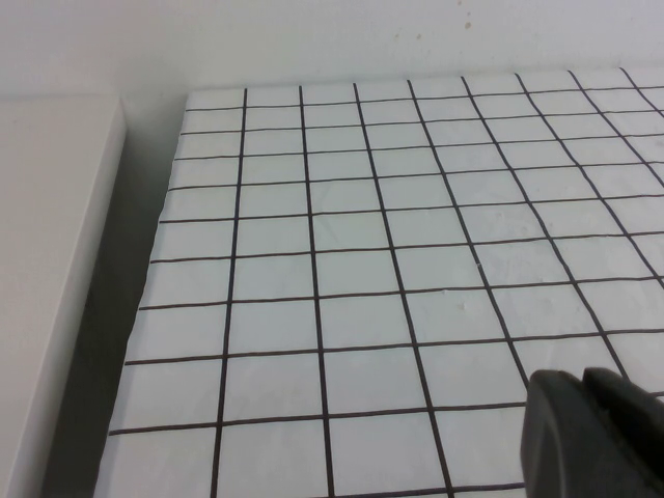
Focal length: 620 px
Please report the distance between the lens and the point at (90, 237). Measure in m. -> Approximately 0.440 m.
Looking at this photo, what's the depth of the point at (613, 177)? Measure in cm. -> Approximately 46.6 cm.
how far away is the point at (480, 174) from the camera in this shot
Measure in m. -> Approximately 0.475 m.
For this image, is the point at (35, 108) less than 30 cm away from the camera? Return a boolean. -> False
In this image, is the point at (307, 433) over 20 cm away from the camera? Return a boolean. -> True
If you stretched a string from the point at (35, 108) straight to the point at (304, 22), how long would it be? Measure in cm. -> Approximately 25.7 cm.
